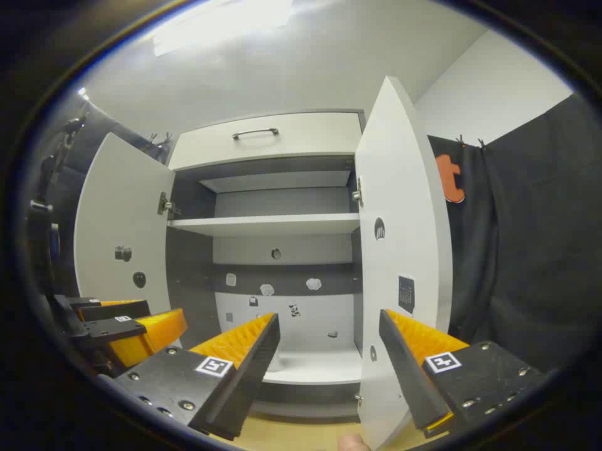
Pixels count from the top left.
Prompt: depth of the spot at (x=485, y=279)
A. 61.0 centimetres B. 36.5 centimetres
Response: A.

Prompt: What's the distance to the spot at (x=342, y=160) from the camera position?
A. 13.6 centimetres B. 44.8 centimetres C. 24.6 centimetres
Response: B.

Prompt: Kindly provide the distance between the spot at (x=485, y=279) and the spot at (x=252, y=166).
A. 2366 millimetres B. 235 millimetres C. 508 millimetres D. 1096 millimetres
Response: D.

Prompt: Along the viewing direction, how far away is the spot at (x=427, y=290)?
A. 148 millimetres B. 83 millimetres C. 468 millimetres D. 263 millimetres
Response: A.

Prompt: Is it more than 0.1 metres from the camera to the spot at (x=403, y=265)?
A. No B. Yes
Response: B.

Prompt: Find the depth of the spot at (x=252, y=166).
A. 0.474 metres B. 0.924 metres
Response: A.

